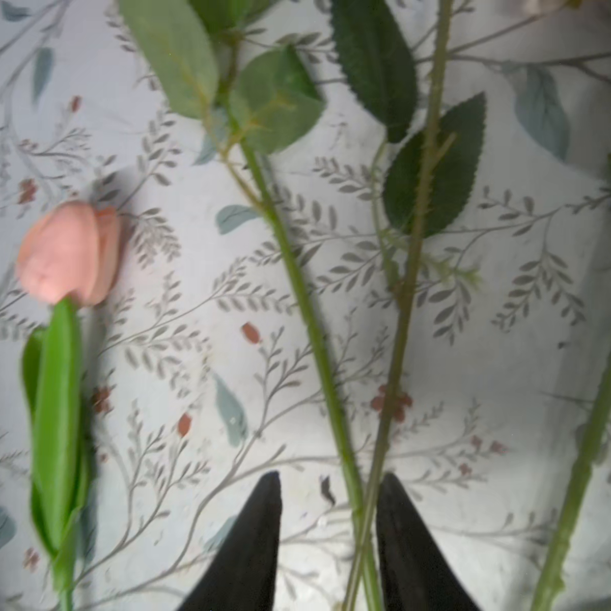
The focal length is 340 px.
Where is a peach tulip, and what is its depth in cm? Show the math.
Position in the image: (70, 245)
Edges: (59, 300), (79, 201)
Size in pixels = sqrt((79 - 59)**2 + (300 - 201)**2) = 101 px
Real size ~ 3.9 cm
Depth = focal length * real size / size in pixels = 340 * 3.9 / 101 = 13.1 cm
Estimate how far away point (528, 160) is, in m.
0.122
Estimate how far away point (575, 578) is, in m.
0.113
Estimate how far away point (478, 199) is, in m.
0.126
